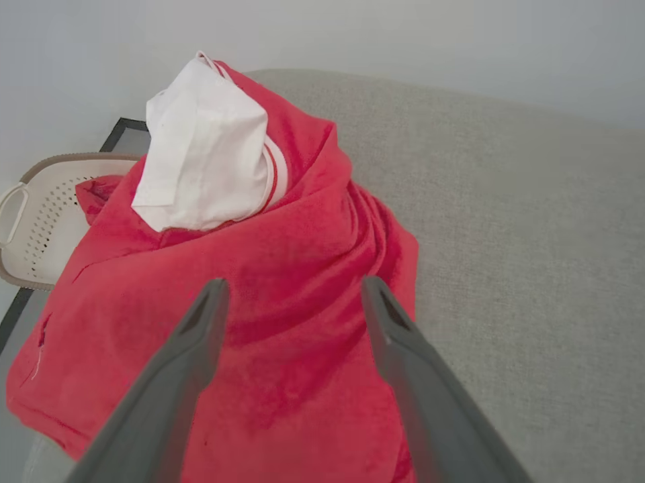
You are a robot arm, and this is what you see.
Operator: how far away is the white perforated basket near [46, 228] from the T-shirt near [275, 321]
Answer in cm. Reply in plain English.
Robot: The distance separating the T-shirt near [275, 321] and the white perforated basket near [46, 228] is roughly 62.3 cm.
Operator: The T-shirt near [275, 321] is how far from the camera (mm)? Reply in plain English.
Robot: Seen from the camera, the T-shirt near [275, 321] lies at a depth of 200 mm.
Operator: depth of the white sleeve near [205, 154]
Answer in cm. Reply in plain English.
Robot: From the viewpoint of this photo, the white sleeve near [205, 154] is 20.6 cm away.
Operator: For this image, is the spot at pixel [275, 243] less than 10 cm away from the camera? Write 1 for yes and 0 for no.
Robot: 0
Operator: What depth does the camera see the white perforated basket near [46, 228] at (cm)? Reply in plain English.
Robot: In camera coordinates, the white perforated basket near [46, 228] has a depth of 57.4 cm.
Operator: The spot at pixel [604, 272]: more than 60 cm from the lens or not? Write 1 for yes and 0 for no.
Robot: 0
